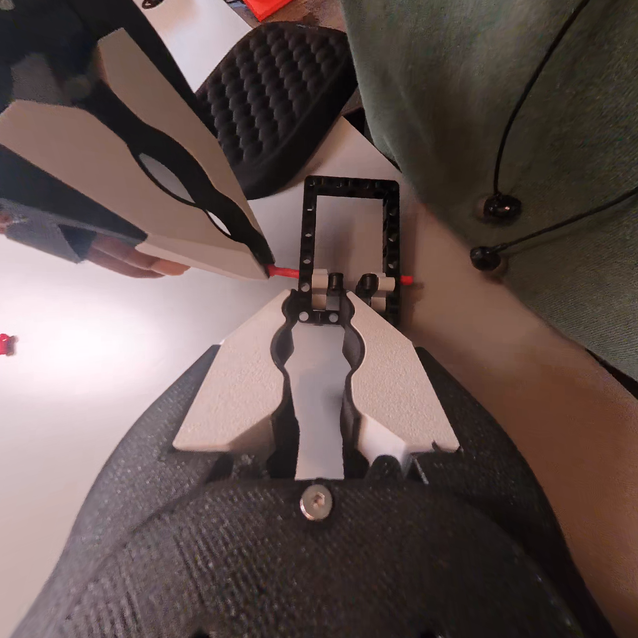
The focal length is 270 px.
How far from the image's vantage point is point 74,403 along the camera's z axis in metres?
0.18

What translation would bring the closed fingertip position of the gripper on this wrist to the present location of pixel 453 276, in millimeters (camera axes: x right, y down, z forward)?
(83, -12, 13)

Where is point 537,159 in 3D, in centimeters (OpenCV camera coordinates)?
(9.1, -6.6, 11.1)

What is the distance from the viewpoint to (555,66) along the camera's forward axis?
9.3 cm

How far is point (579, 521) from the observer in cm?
12.0

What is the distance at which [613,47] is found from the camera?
0.08 m

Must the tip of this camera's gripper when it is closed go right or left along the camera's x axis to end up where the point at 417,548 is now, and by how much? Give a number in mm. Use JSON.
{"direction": "right", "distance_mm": 16}

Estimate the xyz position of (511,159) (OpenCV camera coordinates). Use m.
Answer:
(0.087, -0.072, 0.121)

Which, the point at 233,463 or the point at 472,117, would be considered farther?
the point at 472,117

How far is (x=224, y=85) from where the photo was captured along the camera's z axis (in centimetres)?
23.1

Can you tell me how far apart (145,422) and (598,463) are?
0.19 m

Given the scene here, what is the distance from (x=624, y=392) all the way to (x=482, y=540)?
0.15 m

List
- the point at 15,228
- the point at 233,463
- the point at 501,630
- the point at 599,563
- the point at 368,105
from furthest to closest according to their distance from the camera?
the point at 368,105 → the point at 599,563 → the point at 15,228 → the point at 233,463 → the point at 501,630

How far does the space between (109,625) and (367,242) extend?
0.18 m

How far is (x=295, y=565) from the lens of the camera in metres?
0.04

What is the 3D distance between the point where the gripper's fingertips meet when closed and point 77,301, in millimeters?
200

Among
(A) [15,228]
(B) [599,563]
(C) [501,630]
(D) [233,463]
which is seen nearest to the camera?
(C) [501,630]

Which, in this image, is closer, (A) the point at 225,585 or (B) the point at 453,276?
(A) the point at 225,585

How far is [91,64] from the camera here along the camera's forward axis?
0.298 ft

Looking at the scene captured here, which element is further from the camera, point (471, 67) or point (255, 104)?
point (255, 104)

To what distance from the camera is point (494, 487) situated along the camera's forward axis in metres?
0.06

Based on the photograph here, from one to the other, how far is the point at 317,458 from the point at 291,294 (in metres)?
0.09

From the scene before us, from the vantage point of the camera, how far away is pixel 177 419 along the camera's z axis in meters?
0.07

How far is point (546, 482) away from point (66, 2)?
0.845 feet

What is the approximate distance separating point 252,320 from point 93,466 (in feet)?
0.52

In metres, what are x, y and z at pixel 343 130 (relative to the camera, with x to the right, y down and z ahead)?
(0.020, -0.153, 0.217)

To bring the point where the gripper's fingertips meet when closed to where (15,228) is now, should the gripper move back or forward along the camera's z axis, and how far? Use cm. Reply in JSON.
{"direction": "back", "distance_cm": 6.3}
